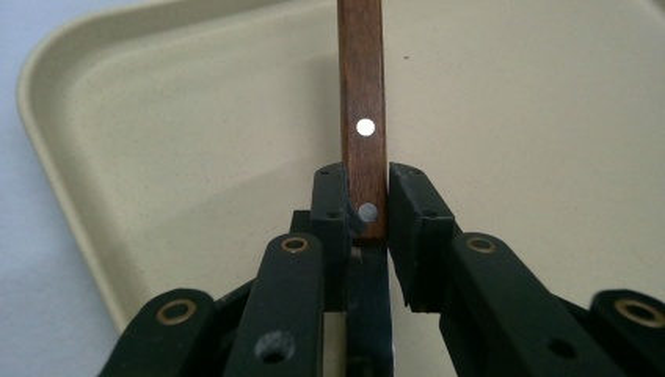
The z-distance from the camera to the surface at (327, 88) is 5.7 inches.
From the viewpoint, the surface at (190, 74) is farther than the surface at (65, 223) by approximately 1.1 inches.
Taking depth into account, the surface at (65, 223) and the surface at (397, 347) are 4.4 inches apart.
